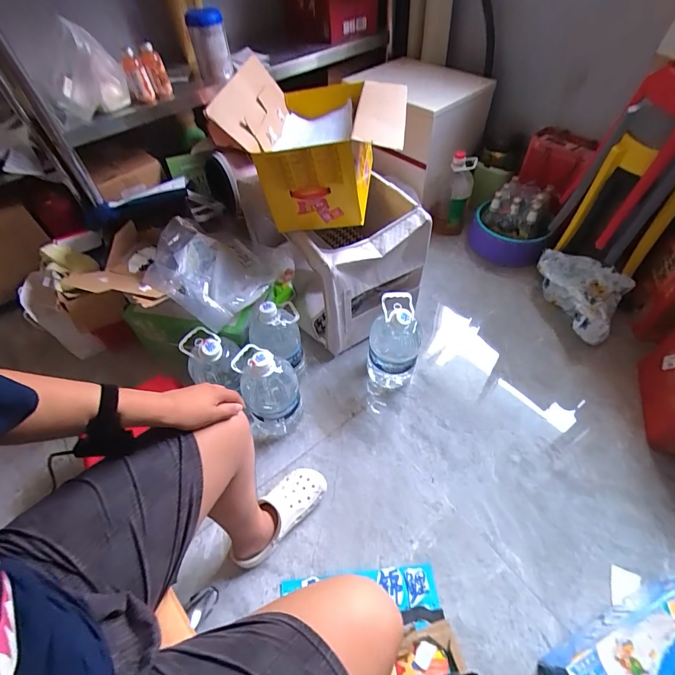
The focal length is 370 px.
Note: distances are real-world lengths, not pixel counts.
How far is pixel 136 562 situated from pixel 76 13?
1448mm

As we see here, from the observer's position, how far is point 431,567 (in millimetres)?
905

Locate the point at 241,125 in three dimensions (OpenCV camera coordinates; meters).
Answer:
(-0.240, -0.529, 0.917)

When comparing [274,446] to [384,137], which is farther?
[274,446]

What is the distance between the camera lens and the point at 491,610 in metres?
0.846

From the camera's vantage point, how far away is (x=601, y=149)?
3.851 feet

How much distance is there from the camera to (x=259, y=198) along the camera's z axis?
1243 millimetres

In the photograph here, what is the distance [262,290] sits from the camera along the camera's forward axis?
3.518 feet

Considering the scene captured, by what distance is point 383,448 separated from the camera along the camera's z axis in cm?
109.7

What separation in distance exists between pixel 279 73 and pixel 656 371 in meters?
1.611

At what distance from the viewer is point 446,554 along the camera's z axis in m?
0.923

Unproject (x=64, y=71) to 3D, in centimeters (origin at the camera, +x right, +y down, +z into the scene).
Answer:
(-78.3, -76.0, 105.3)

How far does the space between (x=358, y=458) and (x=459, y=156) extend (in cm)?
122.0

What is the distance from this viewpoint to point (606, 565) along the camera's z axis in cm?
89.3

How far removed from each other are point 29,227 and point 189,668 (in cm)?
145.6

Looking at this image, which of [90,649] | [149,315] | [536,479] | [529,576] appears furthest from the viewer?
[149,315]

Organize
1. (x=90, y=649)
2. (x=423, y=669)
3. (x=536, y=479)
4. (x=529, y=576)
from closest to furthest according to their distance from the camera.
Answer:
(x=90, y=649)
(x=423, y=669)
(x=529, y=576)
(x=536, y=479)

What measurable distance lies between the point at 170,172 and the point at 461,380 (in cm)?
134.6

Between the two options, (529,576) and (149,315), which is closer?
(529,576)

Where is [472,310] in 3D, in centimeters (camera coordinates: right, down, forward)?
(54.0, -10.9, 147.1)

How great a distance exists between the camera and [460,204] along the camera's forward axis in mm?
1583

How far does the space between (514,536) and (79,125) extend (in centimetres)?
172.8
